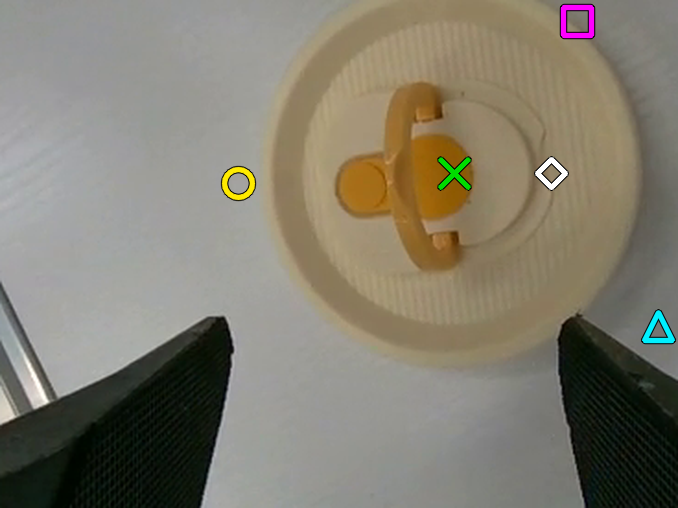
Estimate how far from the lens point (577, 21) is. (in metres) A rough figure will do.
0.20 m
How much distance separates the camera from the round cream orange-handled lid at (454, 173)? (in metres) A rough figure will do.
0.21 m
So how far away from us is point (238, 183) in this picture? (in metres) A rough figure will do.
0.26 m
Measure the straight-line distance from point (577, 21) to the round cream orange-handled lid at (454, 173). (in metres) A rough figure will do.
0.06 m
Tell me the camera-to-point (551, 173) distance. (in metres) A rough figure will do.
0.20 m
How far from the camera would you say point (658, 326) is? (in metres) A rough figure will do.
0.21 m
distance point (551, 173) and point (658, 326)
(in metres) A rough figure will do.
0.06 m
